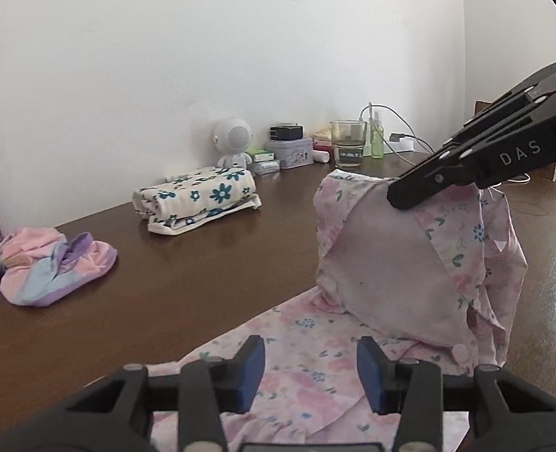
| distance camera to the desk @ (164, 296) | 0.346 m. |
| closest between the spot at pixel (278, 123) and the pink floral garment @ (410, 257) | The pink floral garment @ (410, 257). |
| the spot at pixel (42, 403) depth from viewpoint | 0.205 m. |
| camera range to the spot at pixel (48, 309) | 0.329 m. |
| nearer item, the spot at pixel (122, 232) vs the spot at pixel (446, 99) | The spot at pixel (122, 232). |
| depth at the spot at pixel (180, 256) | 0.431 m. |
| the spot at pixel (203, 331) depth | 0.290 m. |
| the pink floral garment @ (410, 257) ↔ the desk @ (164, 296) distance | 0.238 m. |
